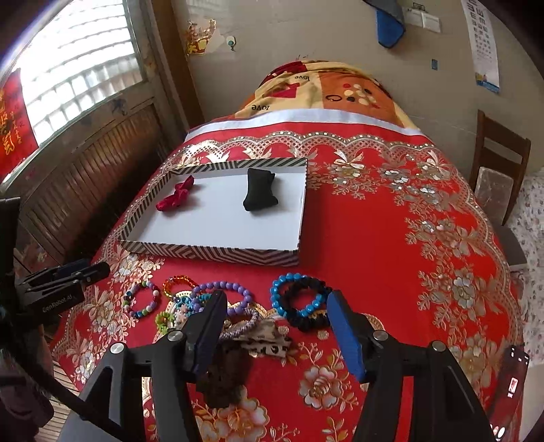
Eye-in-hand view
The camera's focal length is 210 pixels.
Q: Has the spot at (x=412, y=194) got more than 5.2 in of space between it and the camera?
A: Yes.
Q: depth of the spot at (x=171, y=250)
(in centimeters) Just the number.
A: 29.0
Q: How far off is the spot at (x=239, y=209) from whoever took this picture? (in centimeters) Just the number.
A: 35.8
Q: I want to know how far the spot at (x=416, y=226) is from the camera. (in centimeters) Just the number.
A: 27.9
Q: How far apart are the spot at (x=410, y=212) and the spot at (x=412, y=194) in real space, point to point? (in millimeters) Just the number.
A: 56
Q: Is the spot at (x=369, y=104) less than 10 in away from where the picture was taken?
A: No.
